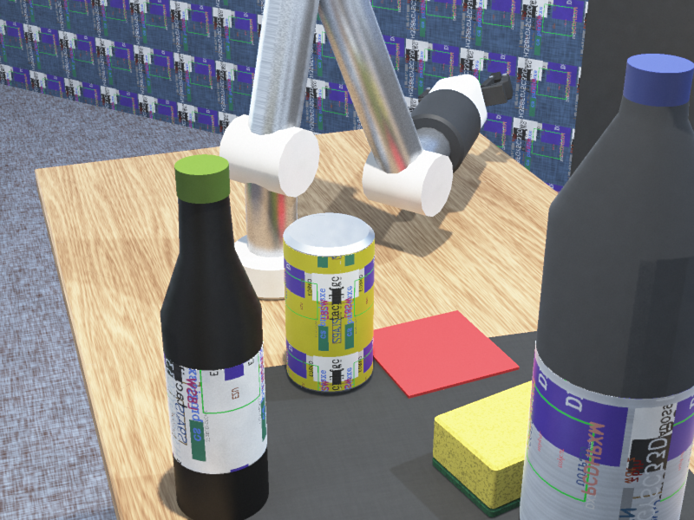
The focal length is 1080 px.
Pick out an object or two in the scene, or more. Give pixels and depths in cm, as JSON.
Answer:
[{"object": "can", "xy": [329, 302], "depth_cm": 76.2}, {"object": "tile", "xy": [437, 354], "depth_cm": 84.7}]

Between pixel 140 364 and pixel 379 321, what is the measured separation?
20.0 cm

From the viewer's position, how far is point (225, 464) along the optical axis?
65.3cm

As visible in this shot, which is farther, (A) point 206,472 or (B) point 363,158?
(B) point 363,158

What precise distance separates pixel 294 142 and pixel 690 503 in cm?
41.1

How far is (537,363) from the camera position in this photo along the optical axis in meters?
0.565

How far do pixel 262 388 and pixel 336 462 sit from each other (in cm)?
10.6

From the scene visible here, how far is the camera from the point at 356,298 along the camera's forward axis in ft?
2.520

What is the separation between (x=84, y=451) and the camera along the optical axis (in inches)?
89.27

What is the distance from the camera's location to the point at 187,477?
0.664 meters

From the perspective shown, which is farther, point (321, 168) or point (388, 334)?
point (321, 168)

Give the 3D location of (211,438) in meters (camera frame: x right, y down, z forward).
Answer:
(-0.081, 0.107, 0.644)

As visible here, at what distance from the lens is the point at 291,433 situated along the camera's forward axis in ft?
2.488

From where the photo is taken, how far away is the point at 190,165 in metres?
0.593

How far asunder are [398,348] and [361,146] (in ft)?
1.485

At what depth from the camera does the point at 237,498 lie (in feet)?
2.192

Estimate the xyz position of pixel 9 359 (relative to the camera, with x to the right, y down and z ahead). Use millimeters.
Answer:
(-811, 239, 2588)

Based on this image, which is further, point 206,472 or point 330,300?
point 330,300
